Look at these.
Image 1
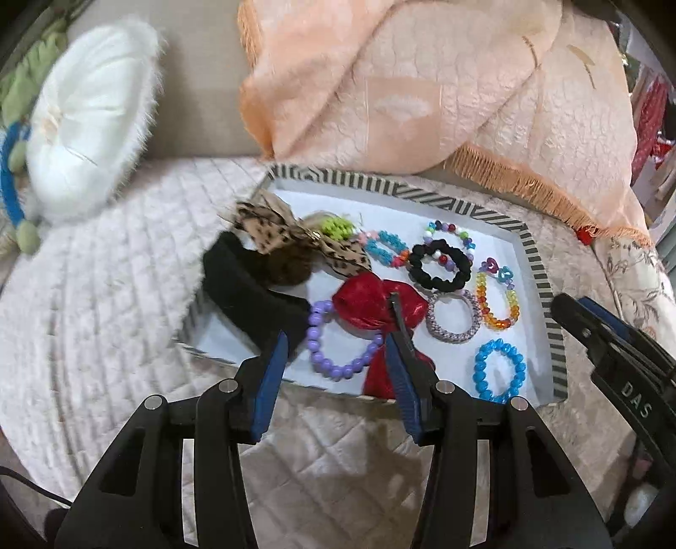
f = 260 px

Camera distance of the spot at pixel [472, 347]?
about 206 millimetres
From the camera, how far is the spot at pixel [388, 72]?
about 253 millimetres
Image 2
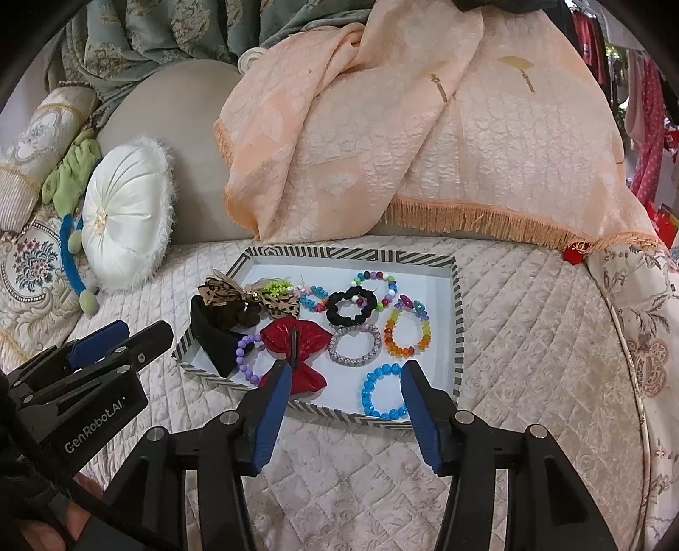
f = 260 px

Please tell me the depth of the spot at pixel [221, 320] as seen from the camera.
about 305 millimetres
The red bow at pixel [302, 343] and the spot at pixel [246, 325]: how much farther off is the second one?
about 44 millimetres
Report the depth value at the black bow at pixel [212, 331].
about 275 millimetres
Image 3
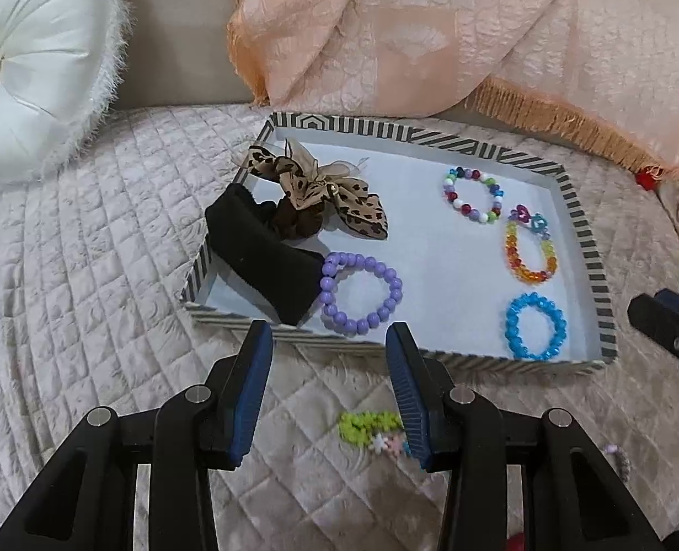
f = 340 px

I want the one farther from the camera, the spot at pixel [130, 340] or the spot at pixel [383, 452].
the spot at pixel [130, 340]
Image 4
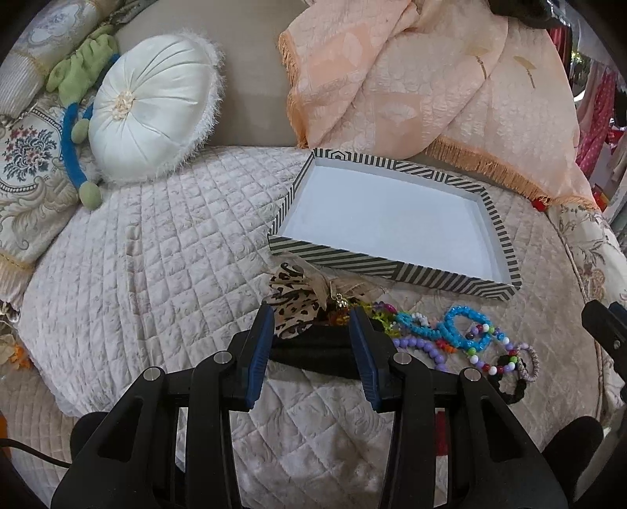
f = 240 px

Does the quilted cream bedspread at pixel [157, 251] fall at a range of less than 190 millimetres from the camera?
no
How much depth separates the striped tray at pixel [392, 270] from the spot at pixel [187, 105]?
about 95 millimetres
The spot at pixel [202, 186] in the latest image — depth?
about 395 millimetres
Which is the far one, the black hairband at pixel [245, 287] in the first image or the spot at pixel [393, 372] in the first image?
the black hairband at pixel [245, 287] in the first image
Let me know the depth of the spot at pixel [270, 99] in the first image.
about 274 millimetres
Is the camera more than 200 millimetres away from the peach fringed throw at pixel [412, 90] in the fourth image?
yes
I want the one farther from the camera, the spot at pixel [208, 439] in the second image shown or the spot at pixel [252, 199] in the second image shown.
the spot at pixel [252, 199] in the second image shown
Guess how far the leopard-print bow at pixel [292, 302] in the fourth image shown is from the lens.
about 180 millimetres
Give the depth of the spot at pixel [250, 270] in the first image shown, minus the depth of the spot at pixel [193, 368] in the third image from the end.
-97 millimetres
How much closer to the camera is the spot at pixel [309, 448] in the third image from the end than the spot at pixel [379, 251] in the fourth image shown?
75 millimetres
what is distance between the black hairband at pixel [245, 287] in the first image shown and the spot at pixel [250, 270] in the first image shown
about 13 millimetres
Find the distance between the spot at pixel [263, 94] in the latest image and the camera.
about 444 millimetres
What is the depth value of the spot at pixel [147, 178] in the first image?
about 337 millimetres
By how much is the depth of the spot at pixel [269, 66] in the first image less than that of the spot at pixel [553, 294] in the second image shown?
64 millimetres
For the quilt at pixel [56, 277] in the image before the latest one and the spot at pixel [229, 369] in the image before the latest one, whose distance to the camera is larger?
the quilt at pixel [56, 277] in the image before the latest one
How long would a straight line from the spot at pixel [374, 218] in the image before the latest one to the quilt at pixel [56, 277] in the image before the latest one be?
about 313 millimetres
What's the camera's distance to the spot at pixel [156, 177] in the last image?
about 407 millimetres
